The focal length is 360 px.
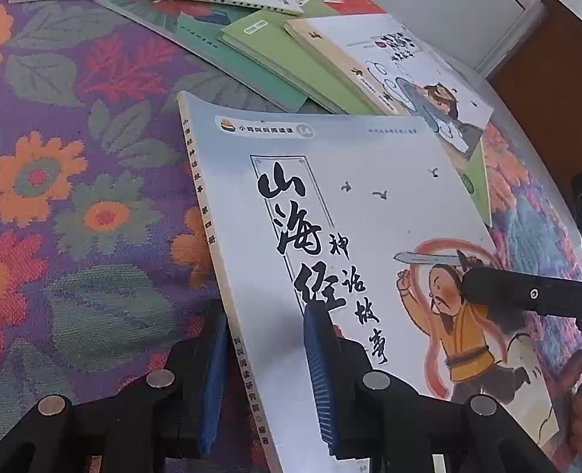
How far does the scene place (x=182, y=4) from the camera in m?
0.203

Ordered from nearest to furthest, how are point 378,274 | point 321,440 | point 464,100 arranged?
point 321,440, point 378,274, point 464,100

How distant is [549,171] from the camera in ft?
1.575

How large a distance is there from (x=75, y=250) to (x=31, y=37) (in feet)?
0.457

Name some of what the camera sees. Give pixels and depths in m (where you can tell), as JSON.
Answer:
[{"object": "brown side table", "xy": [573, 81]}, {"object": "floral tablecloth", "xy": [29, 193], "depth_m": 0.105}]

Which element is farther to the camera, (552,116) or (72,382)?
(552,116)

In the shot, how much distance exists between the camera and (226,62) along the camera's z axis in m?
0.191

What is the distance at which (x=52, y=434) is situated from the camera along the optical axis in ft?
0.172

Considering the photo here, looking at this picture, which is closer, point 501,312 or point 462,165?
point 501,312

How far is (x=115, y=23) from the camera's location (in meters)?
0.171

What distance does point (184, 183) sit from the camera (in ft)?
0.459

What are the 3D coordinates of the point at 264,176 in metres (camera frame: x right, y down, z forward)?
(-0.011, -0.026, 0.154)

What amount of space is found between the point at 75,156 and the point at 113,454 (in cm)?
11.3

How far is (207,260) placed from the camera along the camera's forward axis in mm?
127

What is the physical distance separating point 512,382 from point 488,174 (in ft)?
0.631

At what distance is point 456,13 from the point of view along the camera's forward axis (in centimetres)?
46.0

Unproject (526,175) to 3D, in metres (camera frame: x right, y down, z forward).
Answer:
(0.278, -0.067, 0.353)

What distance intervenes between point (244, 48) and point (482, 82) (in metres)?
0.535
